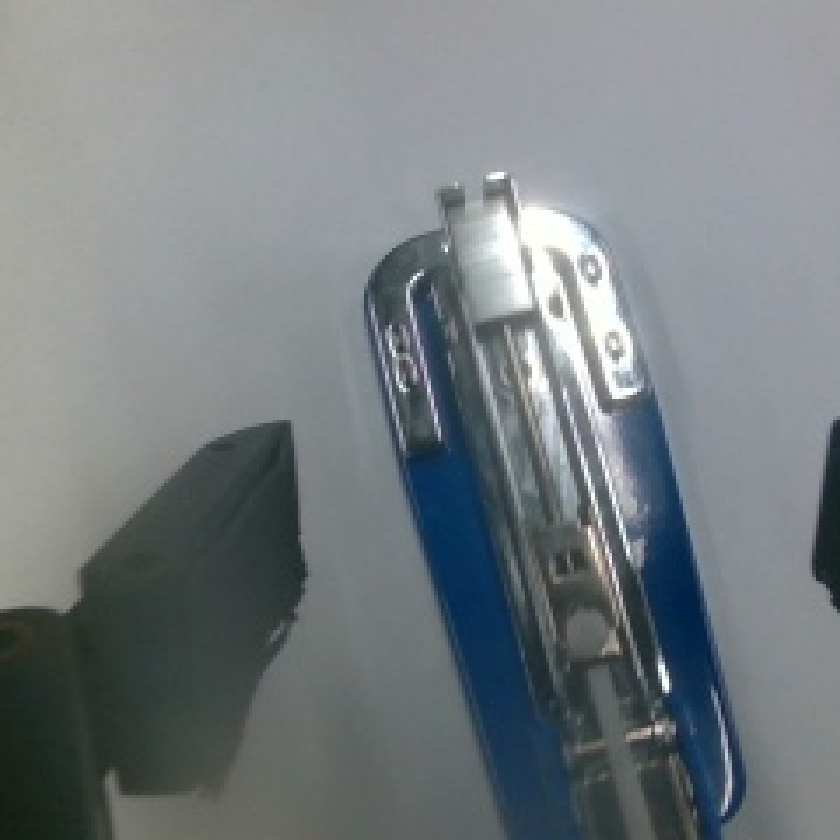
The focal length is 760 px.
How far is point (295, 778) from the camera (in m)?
0.159
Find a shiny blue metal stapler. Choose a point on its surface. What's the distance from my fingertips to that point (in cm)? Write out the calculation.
Where the fingertips would meet: pixel (548, 463), depth ≈ 11.2 cm
Shiny blue metal stapler: pixel (537, 526), depth ≈ 13.9 cm
Forward = object depth - fingertip depth = 13.9 - 11.2 = 2.7 cm
Right of the fingertips ≈ 0.0 cm
Down from the fingertips ≈ 1.3 cm
Distance = √(forward² + right² + down²) = √(2.7² + 0.0² + 1.3²) = 3.0 cm
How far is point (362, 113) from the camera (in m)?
0.190
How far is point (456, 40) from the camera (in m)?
0.194
